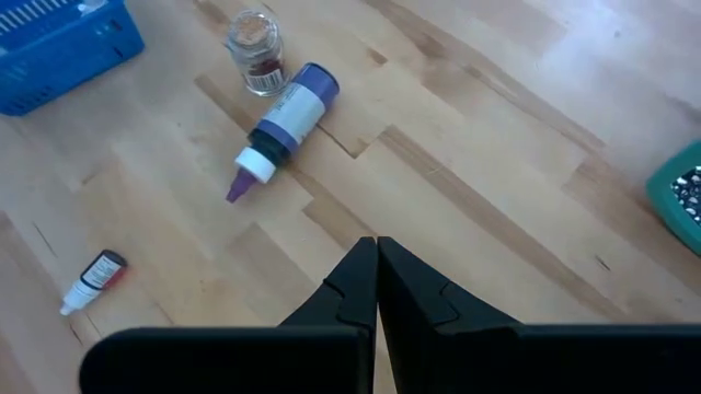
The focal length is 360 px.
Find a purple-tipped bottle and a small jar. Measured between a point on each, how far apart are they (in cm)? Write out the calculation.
Purple-tipped bottle: pixel (286, 125), depth: about 25.5 cm
Small jar: pixel (254, 39), depth: about 24.9 cm
Gap in the image plane: about 6.3 cm
Depth gap = 25.5 - 24.9 = 0.6 cm
Straight-line distance = sqrt(gap in the image plane^2 + depth gap^2) = sqrt(6.3^2 + 0.6^2) = 6.3 cm
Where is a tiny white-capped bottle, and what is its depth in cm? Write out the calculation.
Position in the image: (103, 273)
Edge pixels: (81, 274), (100, 294)
Size in the image = sqrt((100 - 81)^2 + (294 - 274)^2) = 28 px
Physical size: about 1.8 cm
Distance from the camera = focal length * physical size / size in the image = 360 * 1.8 / 28 = 23.1 cm
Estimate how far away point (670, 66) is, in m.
0.292
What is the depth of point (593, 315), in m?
0.235
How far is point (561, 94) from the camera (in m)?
0.289
